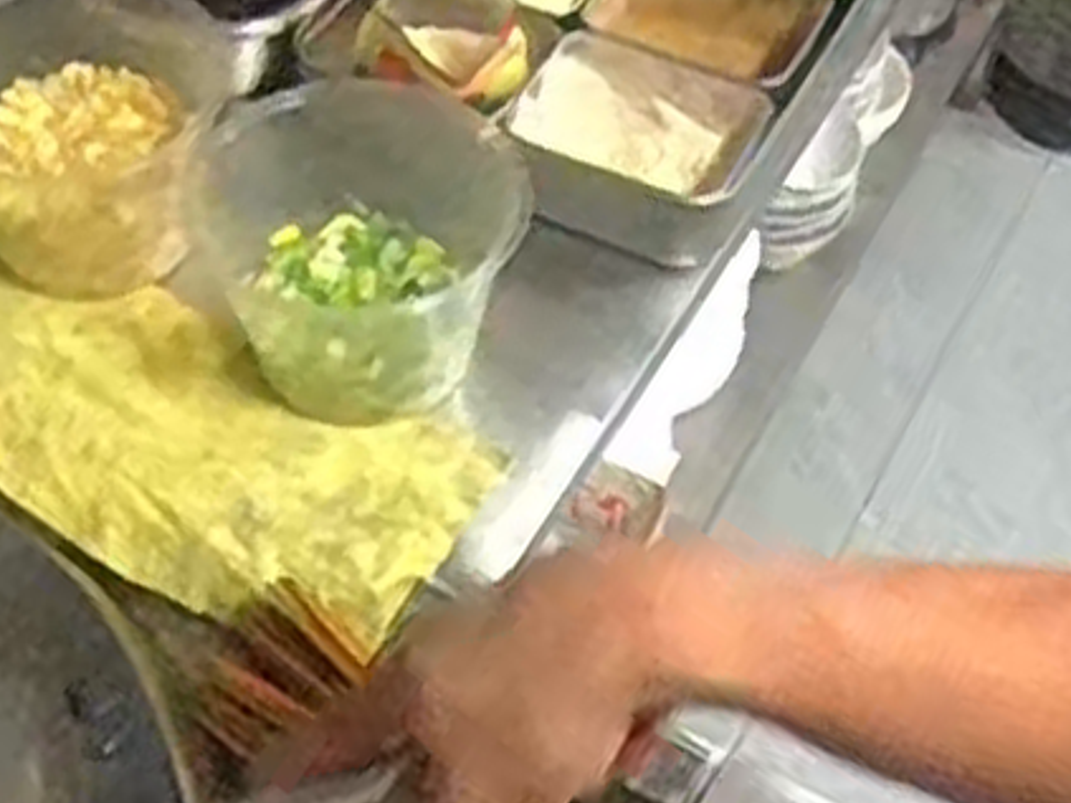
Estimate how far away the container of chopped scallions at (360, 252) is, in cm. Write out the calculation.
Endpoints: (353, 77), (353, 425)
Physical size ≈ 18.3 cm
Apparent size = 425 - 77 = 348 px
Focal length ≈ 1780 px
Distance from the camera = focal length × physical size / apparent size = 1780 × 18.3 / 348 = 93.6 cm
